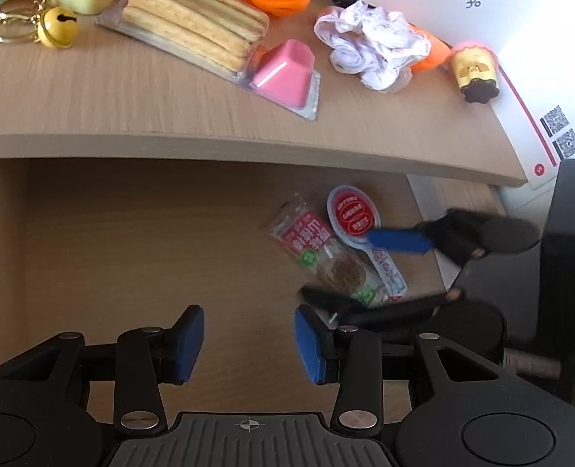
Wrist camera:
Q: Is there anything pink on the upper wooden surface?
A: Yes, there is a pink object on it.
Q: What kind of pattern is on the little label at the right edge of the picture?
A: It has a black-and-white square code pattern.
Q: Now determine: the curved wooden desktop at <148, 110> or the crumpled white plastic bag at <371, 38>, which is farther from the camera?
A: the crumpled white plastic bag
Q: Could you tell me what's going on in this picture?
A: A black gripper with blue-tipped fingers reaches over a wooden compartment holding a couple of packaged items, beneath a wooden surface with colourful small objects on it.
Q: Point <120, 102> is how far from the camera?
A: ~13 cm
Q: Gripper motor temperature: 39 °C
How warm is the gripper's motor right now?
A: The gripper motor is at 39 °C.
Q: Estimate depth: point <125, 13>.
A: ~13 cm
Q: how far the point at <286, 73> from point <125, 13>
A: ~8 cm
